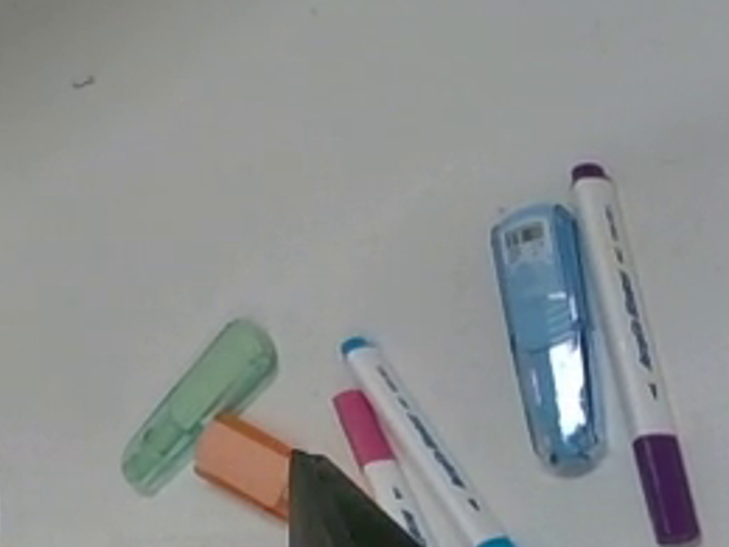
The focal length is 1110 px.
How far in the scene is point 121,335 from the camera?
48.3 centimetres

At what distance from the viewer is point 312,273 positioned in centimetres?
43.2

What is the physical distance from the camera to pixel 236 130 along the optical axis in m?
0.48

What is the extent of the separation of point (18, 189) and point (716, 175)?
13.88 inches

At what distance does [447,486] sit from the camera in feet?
1.19

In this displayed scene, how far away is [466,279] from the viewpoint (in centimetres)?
39.2

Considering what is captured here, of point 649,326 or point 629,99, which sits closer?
point 649,326

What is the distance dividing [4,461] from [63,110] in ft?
0.60

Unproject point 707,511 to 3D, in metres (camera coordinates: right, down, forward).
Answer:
(0.094, 0.067, 0.324)

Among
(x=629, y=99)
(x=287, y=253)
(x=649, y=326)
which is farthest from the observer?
(x=287, y=253)

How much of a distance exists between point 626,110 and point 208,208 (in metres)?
0.18

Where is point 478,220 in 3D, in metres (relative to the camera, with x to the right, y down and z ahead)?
(0.038, -0.018, 0.398)

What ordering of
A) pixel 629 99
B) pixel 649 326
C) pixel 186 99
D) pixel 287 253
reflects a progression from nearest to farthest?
pixel 649 326 < pixel 629 99 < pixel 287 253 < pixel 186 99

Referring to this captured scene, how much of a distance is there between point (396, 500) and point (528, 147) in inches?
5.05

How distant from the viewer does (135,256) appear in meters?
0.49

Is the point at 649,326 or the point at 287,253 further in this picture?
the point at 287,253

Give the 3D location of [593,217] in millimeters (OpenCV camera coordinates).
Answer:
(69, -17, 363)

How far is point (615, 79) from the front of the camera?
0.39 meters

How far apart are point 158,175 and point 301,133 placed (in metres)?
0.08

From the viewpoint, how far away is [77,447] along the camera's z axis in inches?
18.81

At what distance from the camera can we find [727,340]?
1.107 feet

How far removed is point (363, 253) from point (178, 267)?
0.10 m

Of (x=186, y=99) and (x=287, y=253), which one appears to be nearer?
(x=287, y=253)
